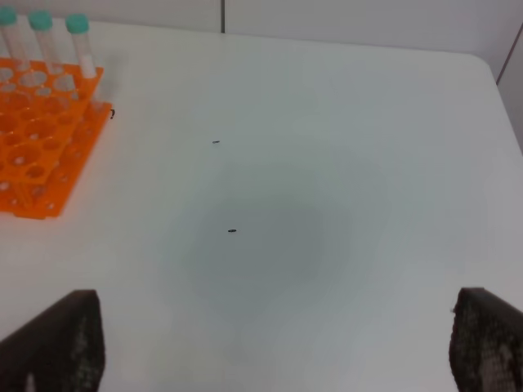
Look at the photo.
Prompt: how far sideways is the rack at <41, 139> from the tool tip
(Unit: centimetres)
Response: 19.6cm to the left

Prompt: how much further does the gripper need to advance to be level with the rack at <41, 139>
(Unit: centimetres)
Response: 35.3cm

